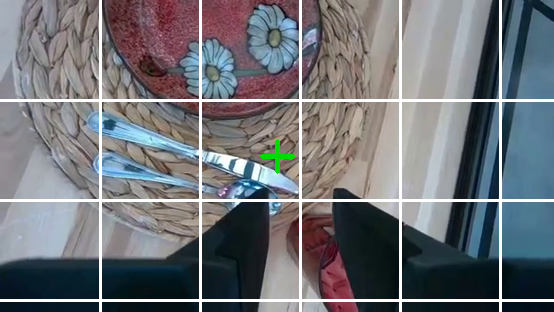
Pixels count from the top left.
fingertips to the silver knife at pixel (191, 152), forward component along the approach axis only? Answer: 16.9 centimeters from the fingertips.
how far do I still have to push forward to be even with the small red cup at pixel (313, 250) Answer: 9.5 centimeters more.
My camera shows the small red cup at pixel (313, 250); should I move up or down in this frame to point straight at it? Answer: That's a move down.
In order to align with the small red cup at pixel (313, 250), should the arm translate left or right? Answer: Right for the small red cup at pixel (313, 250).
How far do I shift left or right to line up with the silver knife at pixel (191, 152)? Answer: 9.6 centimeters left, approximately.
